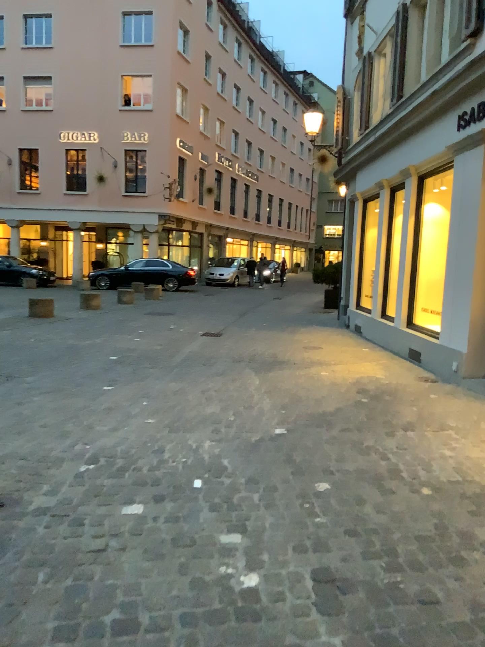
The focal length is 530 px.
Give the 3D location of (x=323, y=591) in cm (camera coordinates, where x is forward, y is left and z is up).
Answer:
(210, -32, -108)

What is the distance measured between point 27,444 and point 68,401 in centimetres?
106

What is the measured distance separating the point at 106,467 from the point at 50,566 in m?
1.08

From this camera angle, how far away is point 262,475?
324 centimetres

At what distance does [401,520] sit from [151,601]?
1.32m

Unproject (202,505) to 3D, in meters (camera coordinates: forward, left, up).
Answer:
(2.81, 0.21, -1.00)

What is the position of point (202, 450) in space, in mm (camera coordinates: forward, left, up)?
(3664, 270, -915)

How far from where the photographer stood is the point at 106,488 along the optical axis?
3.00 metres

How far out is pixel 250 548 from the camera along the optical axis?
7.87 feet

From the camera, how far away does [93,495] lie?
2895mm

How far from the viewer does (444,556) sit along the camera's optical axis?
2.36 m

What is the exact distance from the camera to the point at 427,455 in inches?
142

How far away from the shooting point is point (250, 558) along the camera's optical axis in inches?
91.3

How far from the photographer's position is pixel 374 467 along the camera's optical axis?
3383mm

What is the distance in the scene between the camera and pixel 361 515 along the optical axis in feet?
8.95

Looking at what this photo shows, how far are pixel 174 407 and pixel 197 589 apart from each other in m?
2.63
